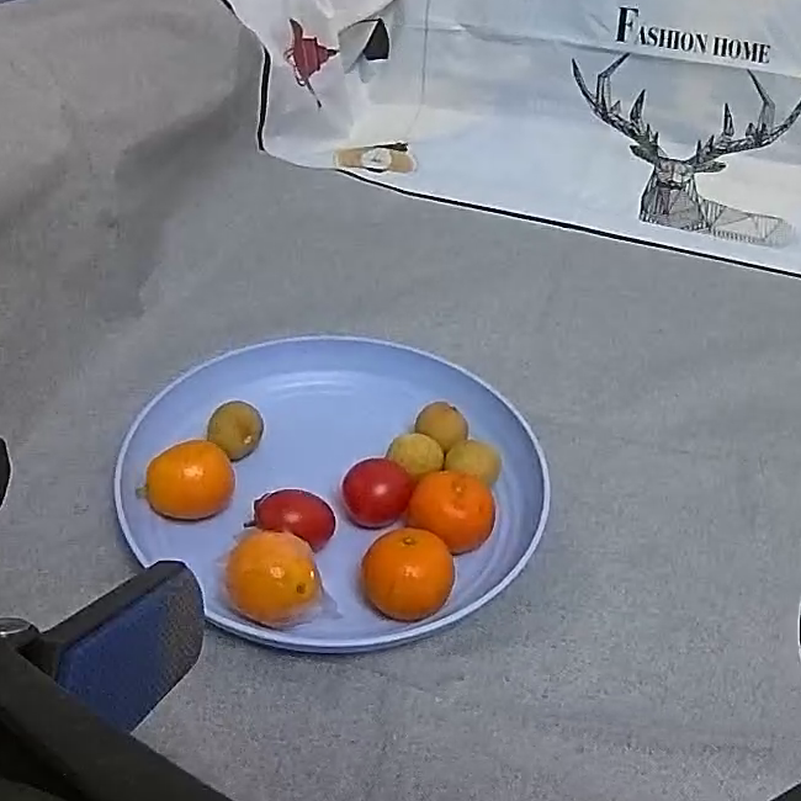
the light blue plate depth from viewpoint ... 46.1 cm
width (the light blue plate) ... 19.1 cm
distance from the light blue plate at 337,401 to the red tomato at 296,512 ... 9.6 cm
